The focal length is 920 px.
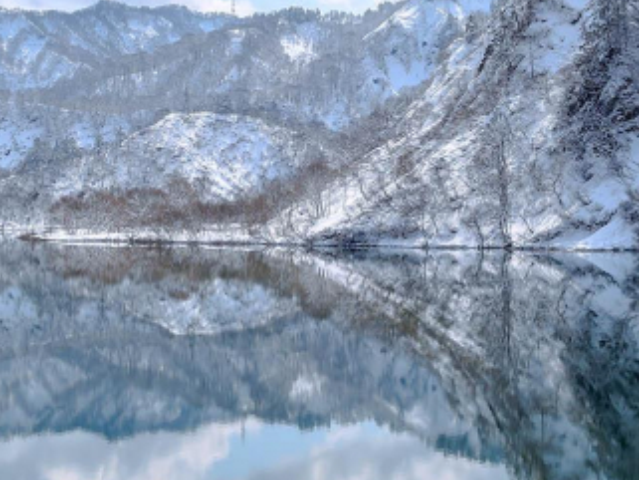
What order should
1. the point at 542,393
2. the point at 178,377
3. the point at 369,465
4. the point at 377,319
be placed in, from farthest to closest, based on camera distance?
the point at 377,319 > the point at 178,377 > the point at 542,393 > the point at 369,465

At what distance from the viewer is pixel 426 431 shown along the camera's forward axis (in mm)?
28749

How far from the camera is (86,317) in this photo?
65.2m

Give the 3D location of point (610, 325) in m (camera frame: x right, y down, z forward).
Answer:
(13.97, 4.03, 45.29)

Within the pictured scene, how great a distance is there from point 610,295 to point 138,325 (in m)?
30.2

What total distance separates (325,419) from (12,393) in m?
13.8

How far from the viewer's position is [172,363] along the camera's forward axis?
45416 mm

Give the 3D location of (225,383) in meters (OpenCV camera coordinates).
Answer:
(-4.03, 6.03, 39.85)

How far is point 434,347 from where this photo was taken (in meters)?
43.0

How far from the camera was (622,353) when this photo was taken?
122 feet

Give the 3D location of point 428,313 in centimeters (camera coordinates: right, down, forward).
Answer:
(640, 424, 5506)

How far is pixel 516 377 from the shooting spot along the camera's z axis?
3429cm

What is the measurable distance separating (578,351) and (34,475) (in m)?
22.4

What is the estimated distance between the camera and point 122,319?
64.4 meters

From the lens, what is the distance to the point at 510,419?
93.3ft

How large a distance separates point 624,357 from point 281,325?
2451cm

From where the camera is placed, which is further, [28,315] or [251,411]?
[28,315]

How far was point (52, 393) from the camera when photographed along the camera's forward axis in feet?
125

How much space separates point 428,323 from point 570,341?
37.1 feet

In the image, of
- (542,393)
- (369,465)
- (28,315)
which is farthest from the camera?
(28,315)

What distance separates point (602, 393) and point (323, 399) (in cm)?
1018

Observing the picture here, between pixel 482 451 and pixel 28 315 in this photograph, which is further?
pixel 28 315

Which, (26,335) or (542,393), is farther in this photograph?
(26,335)
